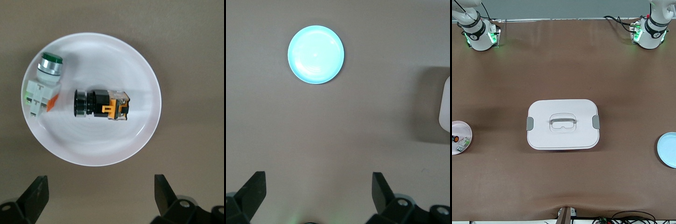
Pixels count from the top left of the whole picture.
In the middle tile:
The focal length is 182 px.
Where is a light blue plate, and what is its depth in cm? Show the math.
Pixel: (315, 54)
Edge pixels: (315, 25), (315, 84)
Apparent size = 84 - 25 = 59 px
Physical size ≈ 18.7 cm
Distance from the camera = focal length × physical size / apparent size = 182 × 18.7 / 59 = 57.7 cm
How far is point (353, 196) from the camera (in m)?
0.676
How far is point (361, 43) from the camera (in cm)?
59.2
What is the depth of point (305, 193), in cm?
68.5
